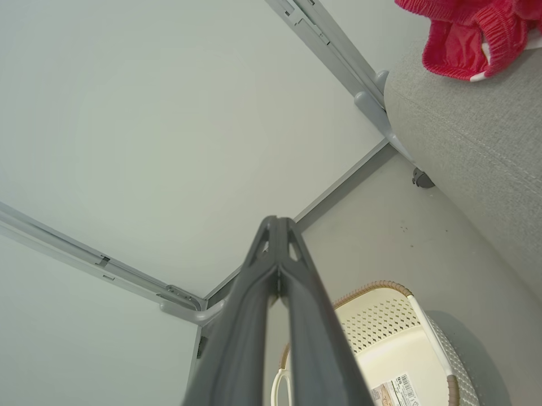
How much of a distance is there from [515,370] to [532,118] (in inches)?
15.12

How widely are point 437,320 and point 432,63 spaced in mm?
443

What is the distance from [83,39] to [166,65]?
19.5 centimetres

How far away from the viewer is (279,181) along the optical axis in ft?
2.845

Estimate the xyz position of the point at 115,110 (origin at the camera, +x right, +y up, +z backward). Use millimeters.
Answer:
(-413, 246, -721)

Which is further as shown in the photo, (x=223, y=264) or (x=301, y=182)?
(x=223, y=264)

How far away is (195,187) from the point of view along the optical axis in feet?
2.830

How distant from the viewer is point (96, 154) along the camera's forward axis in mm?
783

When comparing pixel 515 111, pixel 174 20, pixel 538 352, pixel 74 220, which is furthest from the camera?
pixel 74 220

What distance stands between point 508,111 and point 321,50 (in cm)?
53.4

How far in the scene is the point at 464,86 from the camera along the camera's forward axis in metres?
0.290

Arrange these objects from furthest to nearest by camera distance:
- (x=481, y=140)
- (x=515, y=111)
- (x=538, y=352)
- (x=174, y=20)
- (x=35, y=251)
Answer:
(x=35, y=251) > (x=174, y=20) > (x=538, y=352) > (x=481, y=140) > (x=515, y=111)

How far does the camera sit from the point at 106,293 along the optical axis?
2.867ft

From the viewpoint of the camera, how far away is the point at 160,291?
1.027 metres

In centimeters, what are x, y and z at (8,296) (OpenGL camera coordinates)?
(-68.9, -24.7, -69.2)

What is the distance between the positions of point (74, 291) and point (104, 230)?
212 millimetres

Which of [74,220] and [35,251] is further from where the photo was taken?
[74,220]

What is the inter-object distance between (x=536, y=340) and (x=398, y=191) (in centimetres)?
43.1

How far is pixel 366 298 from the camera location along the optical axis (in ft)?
1.615

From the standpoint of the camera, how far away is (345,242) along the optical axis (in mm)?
802

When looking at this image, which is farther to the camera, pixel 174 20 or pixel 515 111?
pixel 174 20

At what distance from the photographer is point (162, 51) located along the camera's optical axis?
0.655 meters

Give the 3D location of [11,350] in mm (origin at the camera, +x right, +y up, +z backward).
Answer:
(-630, -358, -633)
